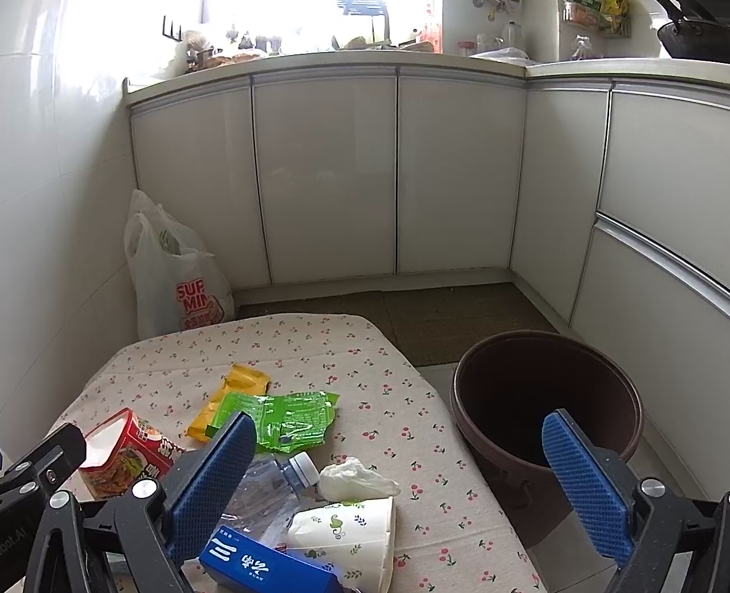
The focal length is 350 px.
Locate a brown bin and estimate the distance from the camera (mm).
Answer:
[545,401], 495 mm

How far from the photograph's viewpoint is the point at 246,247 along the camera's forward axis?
1.03m

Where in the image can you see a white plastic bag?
(171, 275)

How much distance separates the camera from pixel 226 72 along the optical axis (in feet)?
2.52

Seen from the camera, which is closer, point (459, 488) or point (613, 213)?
point (459, 488)

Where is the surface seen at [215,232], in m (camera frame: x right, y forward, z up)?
(-0.455, 0.992, 0.194)

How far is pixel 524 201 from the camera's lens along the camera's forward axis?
3.291ft

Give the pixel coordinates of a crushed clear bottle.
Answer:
(275, 482)

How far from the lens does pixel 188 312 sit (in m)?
0.87

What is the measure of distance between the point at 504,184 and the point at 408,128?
13.85 inches

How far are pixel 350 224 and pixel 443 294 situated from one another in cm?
38.8

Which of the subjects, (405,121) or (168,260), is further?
(405,121)

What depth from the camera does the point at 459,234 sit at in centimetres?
108.2

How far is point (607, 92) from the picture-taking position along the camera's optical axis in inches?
21.14

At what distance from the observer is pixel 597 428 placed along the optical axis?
0.41 meters

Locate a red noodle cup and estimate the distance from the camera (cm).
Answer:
(126, 447), 24.1 cm

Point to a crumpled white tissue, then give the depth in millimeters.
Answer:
[353,478], 270 millimeters

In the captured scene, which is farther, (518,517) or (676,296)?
(676,296)

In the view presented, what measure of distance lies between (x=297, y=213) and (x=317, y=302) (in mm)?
299

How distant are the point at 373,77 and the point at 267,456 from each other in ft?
3.02

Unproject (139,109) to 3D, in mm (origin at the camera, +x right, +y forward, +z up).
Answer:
(-679, 777, 556)

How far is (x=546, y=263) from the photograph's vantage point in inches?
35.92

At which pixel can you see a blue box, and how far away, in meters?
(275, 573), 0.190 meters
